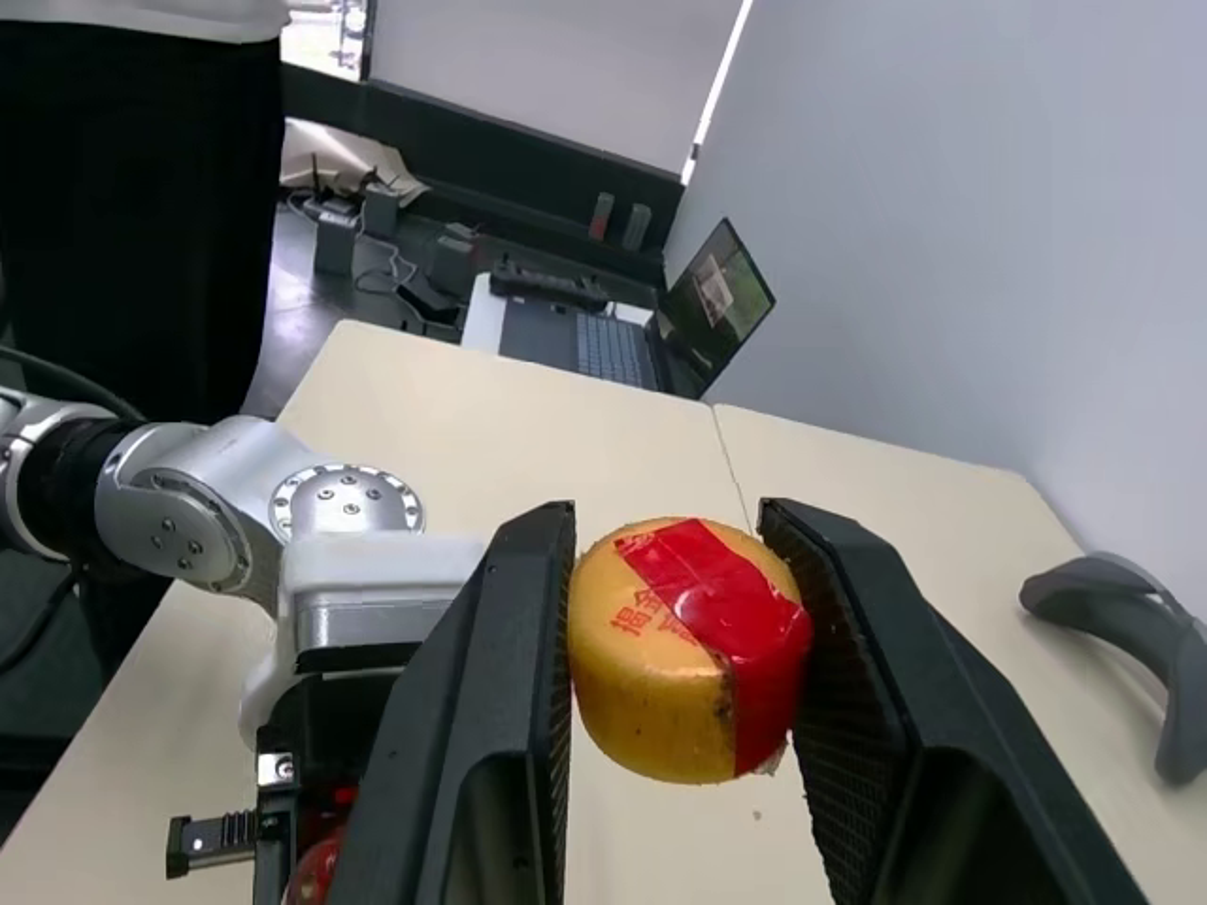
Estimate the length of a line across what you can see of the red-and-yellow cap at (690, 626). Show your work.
Actual span ~ 2.9 cm
Opposite edges: (690, 517), (690, 783)
Span in pixels = 783 - 517 = 266 px
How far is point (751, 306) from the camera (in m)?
0.952
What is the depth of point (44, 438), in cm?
28.1
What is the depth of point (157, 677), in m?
0.365
